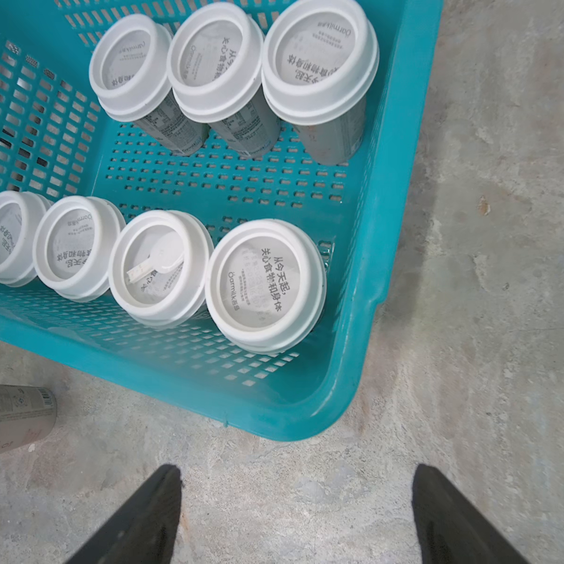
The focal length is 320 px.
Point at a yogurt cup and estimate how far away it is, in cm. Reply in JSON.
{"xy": [320, 48], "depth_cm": 20.1}
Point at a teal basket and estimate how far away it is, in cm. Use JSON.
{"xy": [26, 134], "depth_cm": 28.9}
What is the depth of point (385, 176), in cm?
13.9
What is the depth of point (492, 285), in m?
0.214
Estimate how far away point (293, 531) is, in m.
0.227
